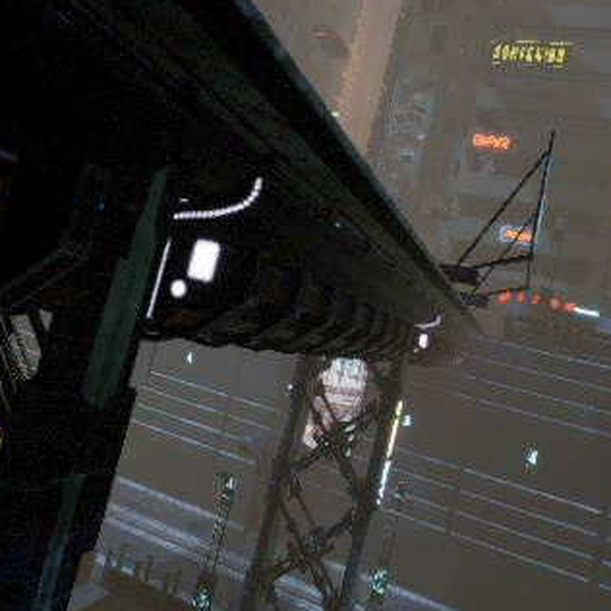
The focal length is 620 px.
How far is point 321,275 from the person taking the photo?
8611 mm

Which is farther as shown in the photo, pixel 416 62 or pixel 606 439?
pixel 416 62

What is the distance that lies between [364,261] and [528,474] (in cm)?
2304

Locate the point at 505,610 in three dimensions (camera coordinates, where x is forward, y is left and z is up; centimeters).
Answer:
(2850, -858, -1290)

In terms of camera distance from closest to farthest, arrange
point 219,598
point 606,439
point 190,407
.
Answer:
1. point 219,598
2. point 606,439
3. point 190,407

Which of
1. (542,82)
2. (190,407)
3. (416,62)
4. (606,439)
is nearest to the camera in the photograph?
(606,439)

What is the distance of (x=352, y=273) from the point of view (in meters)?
8.87

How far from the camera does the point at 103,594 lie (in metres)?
22.2

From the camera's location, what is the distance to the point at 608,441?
27603mm

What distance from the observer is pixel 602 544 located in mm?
27409

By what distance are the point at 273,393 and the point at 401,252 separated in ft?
77.0

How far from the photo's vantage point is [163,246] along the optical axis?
5.21 meters

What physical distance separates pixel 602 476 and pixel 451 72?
29364 millimetres

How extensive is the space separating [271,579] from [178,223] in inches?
582

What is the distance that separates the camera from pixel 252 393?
33.1 metres

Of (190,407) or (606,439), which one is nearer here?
(606,439)

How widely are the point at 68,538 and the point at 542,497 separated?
1062 inches

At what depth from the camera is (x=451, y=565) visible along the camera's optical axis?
96.3 feet

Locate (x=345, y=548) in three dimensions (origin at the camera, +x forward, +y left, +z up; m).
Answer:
(30.90, -1.83, -11.31)

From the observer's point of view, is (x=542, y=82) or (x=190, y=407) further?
(x=542, y=82)

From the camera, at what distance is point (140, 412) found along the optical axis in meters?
34.9

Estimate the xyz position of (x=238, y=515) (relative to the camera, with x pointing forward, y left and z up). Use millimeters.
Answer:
(32726, 3452, -10440)

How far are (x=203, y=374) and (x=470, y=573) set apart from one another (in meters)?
16.0
